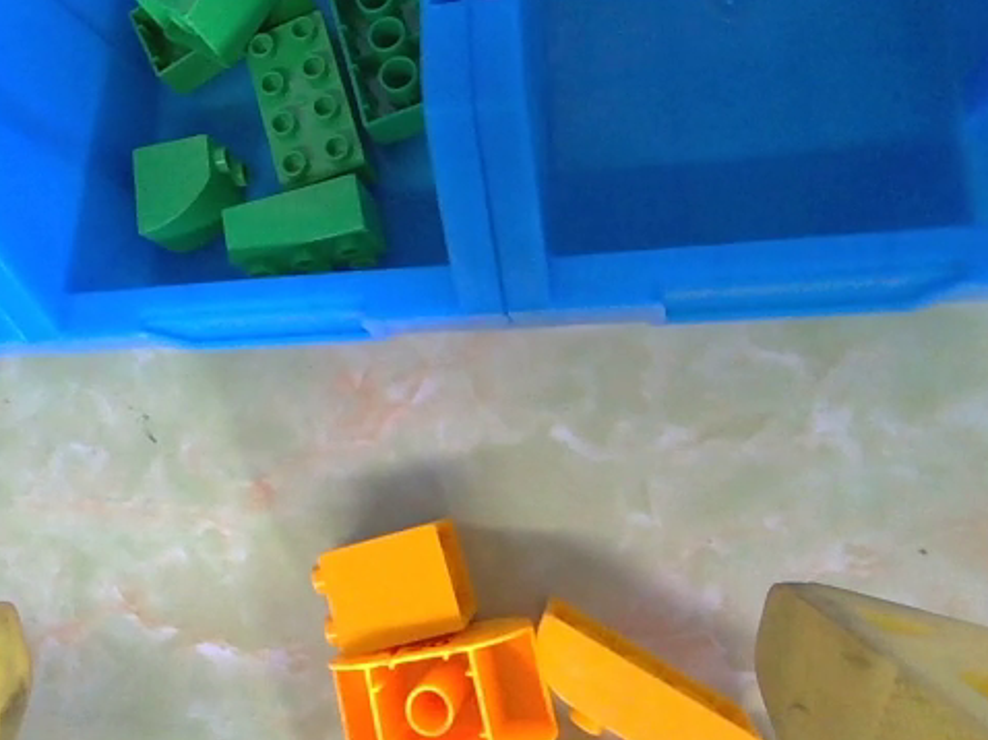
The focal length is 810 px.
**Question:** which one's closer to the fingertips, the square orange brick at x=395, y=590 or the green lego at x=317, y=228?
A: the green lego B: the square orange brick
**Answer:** B

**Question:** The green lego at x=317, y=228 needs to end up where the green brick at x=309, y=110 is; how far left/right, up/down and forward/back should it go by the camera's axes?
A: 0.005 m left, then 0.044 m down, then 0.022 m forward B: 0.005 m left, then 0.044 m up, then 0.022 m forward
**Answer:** B

